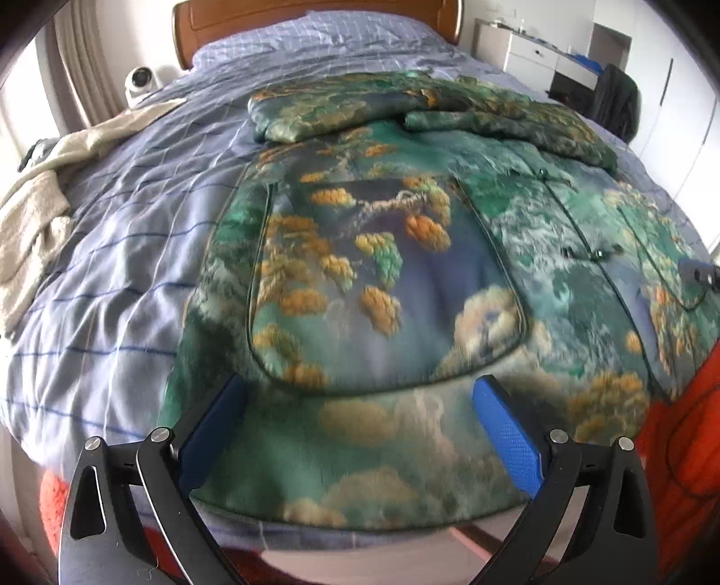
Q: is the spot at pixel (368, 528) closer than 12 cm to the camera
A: yep
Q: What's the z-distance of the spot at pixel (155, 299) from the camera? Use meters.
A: 0.150 m
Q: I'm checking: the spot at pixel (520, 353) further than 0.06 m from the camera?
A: yep
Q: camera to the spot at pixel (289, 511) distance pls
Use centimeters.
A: 7.7 cm
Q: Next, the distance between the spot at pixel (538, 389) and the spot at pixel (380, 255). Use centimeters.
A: 10.2 cm
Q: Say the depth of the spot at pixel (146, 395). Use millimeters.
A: 110 mm
